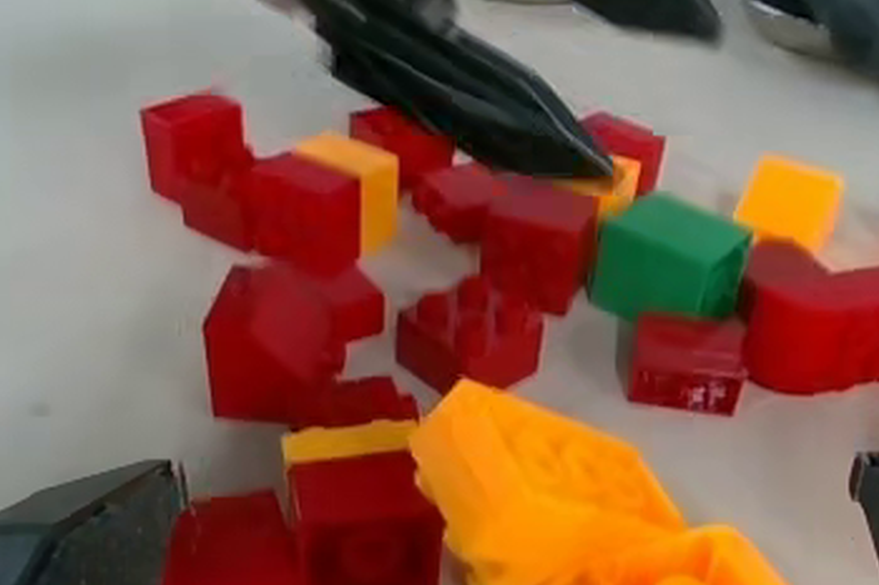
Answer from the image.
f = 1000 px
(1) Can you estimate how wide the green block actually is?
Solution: About 4.4 centimeters
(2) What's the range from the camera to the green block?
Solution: About 29.8 centimeters
